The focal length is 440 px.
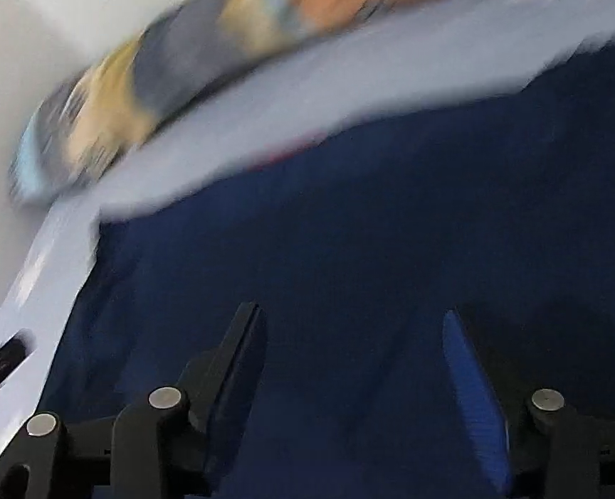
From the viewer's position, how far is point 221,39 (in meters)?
0.48

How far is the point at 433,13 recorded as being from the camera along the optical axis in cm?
37.2

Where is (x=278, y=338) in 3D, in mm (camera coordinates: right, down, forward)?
(-17, 52, 249)

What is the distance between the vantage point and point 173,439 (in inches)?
2.97

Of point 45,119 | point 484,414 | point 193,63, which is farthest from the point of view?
point 45,119

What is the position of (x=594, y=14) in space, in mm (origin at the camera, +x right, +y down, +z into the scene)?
(212, -172, 239)

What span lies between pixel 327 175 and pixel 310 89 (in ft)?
0.57

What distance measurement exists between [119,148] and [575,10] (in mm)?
708

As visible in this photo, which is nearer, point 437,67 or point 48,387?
point 437,67

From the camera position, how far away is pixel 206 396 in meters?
0.09

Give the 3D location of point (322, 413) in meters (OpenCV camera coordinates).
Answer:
(0.006, 0.081, 0.205)

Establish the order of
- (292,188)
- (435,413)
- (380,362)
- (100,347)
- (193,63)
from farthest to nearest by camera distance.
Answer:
(193,63) > (100,347) > (292,188) > (380,362) > (435,413)

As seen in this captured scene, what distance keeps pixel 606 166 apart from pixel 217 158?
0.40 metres

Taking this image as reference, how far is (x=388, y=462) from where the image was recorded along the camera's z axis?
171mm

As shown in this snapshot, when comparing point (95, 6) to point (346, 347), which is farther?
point (95, 6)

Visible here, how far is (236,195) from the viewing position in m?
0.36

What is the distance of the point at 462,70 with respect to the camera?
0.987 ft

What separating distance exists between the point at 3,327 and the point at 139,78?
1.973 feet

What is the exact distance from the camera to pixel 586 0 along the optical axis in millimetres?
251

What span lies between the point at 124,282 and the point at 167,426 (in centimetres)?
36.1

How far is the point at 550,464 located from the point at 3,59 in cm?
137.4

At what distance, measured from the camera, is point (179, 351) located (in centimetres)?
29.8

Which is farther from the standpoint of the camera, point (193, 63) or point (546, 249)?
point (193, 63)
